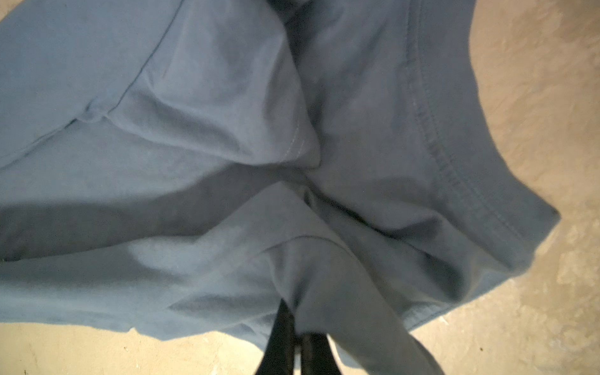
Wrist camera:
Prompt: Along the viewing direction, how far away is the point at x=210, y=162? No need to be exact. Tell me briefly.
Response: Somewhere near 130 mm.

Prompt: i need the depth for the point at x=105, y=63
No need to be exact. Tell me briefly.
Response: Around 131 mm.

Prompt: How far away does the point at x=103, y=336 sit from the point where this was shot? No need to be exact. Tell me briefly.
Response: 196 mm from the camera.

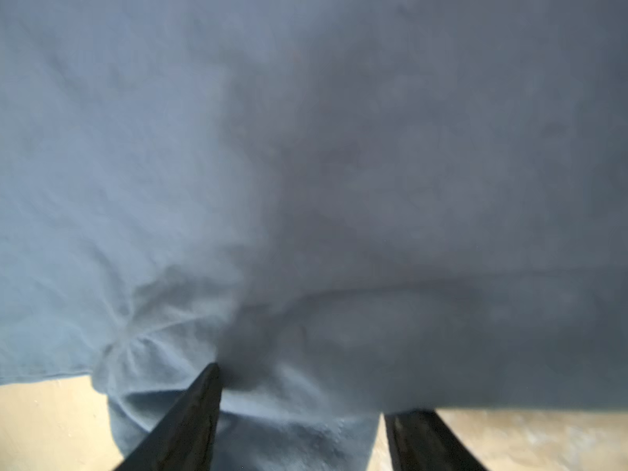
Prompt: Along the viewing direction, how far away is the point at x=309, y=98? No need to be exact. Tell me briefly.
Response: Somewhere near 75 mm.

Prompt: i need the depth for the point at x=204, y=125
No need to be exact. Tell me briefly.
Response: Around 84 mm.

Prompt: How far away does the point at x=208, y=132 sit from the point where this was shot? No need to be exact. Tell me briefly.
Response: 85 mm from the camera.

